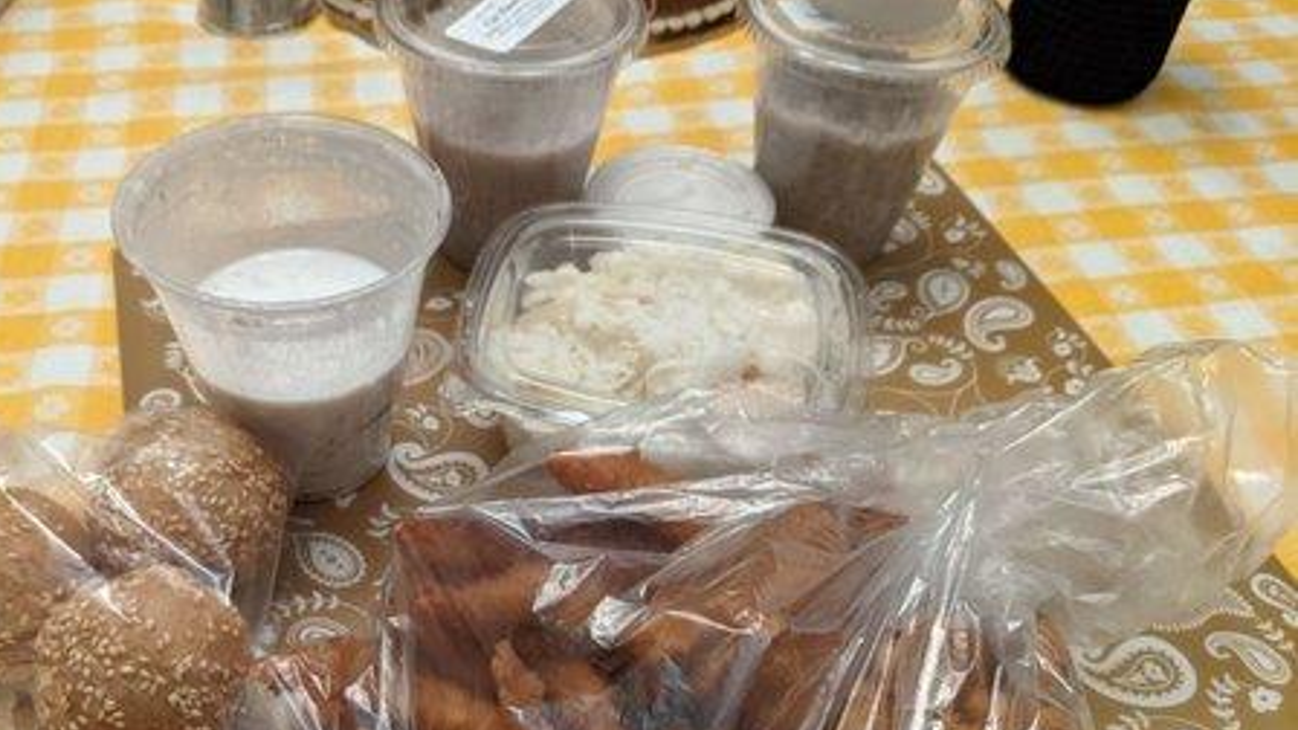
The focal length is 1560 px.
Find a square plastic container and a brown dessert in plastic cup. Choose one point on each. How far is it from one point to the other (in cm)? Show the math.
Square plastic container: pixel (656, 238), depth ~ 54.1 cm
Brown dessert in plastic cup: pixel (856, 105), depth ~ 55.8 cm
Gap across the image ~ 8.9 cm
Depth gap = 55.8 - 54.1 = 1.7 cm
Total distance = sqrt(gap across the image**2 + depth gap**2) = sqrt(8.9**2 + 1.7**2) = 9.1 cm
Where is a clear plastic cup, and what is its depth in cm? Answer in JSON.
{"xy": [291, 276], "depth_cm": 51.2}
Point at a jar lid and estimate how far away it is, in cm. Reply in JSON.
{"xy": [511, 13], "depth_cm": 55.3}
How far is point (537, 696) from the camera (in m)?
0.393
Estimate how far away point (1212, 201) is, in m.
0.638
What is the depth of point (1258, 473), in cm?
41.4
